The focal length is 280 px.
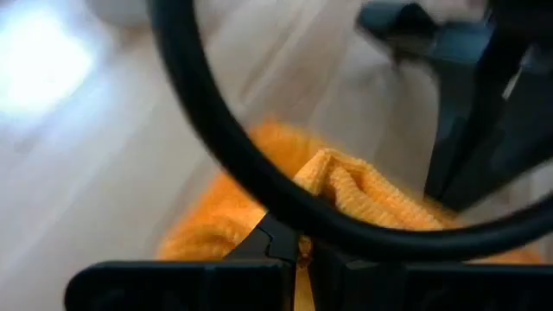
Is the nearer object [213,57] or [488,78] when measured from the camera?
[488,78]

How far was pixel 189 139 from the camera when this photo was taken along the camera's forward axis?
0.548 feet

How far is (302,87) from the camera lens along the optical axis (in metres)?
0.19

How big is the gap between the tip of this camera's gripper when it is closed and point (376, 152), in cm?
7.9

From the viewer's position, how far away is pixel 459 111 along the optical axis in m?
0.14

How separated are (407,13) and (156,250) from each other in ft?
0.62

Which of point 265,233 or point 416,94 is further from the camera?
point 416,94

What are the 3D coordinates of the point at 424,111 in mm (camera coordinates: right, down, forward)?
(96, -31, 183)

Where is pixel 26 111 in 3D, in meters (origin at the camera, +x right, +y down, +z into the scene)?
(-0.156, -0.029, 0.171)

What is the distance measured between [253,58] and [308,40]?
4.5 centimetres

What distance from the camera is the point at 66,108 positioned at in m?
0.17

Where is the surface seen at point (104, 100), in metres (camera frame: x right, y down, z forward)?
(-0.110, -0.037, 0.177)

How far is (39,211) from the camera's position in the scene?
145 millimetres

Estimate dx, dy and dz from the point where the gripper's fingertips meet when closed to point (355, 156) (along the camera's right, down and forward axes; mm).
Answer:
(36, -20, 57)

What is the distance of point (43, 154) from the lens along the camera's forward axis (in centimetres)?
15.9

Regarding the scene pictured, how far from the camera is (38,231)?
0.14m

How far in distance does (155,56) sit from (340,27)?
0.14m

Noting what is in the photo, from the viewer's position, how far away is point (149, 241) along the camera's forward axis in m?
0.14

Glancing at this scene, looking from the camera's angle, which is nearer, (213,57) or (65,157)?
(65,157)

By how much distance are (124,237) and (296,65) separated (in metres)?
0.15

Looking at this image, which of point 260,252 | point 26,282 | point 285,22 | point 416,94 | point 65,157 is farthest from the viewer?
point 285,22

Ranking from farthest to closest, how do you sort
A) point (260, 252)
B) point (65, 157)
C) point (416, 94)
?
point (416, 94), point (65, 157), point (260, 252)

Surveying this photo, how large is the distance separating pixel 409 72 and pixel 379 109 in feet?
0.14

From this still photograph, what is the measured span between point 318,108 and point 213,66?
0.08 m

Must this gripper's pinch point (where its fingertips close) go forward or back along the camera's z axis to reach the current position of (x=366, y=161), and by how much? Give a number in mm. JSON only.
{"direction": "forward", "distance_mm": 55}

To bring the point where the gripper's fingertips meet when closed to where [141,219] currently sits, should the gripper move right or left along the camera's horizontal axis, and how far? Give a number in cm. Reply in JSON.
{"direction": "left", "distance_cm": 8.2}

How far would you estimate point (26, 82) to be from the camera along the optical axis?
180mm
